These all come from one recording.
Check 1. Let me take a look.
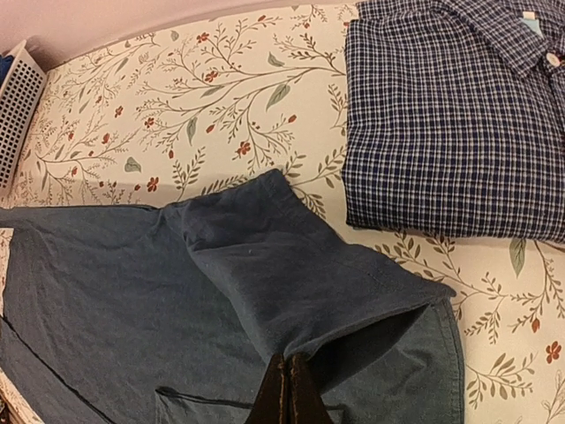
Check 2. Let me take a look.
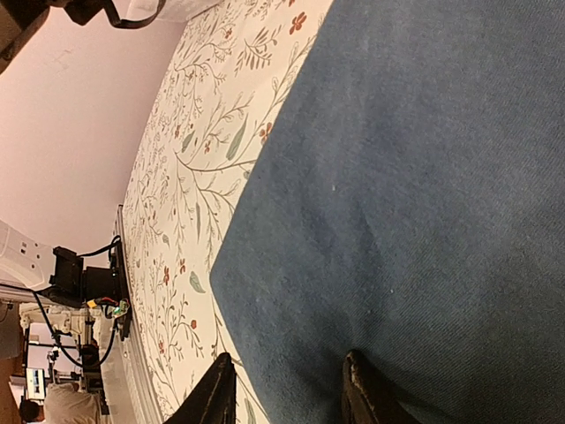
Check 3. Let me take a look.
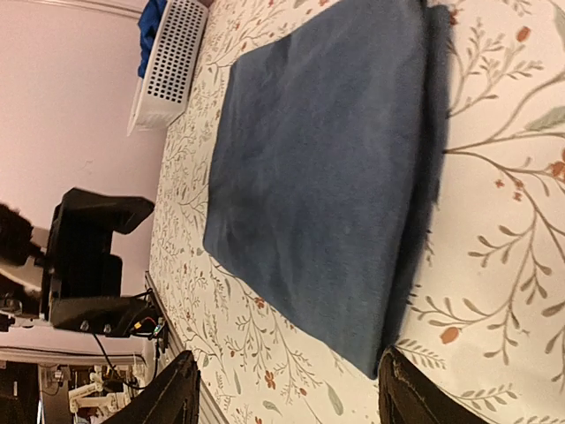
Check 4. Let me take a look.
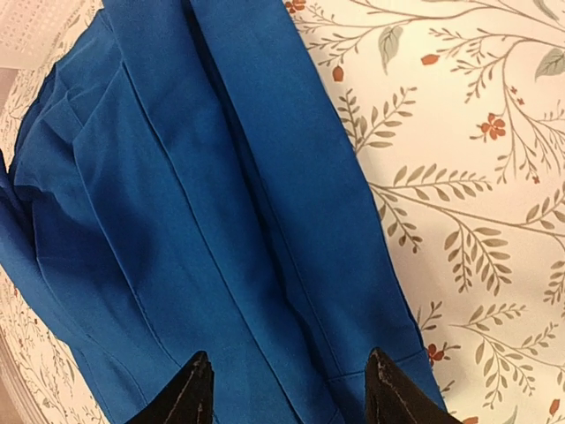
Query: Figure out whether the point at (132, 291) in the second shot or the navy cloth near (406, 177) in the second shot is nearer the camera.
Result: It's the navy cloth near (406, 177) in the second shot.
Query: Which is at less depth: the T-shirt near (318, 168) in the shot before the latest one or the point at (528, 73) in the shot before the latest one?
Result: The point at (528, 73) in the shot before the latest one is nearer the lens.
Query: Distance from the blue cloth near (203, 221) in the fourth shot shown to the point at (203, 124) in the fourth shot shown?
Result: Around 0.051 meters, point to point.
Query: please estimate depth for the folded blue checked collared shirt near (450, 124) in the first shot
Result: Somewhere near 0.169 meters.
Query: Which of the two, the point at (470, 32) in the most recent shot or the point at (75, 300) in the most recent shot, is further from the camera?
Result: The more distant is the point at (75, 300) in the most recent shot.
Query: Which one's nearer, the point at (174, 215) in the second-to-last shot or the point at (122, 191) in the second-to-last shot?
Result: The closer one is the point at (174, 215) in the second-to-last shot.
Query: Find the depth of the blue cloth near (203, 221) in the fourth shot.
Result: Close to 0.142 meters.
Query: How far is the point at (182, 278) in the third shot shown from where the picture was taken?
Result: Maybe 0.483 meters.
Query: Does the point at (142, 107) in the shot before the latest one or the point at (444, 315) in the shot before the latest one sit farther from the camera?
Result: I'd go with the point at (142, 107) in the shot before the latest one.
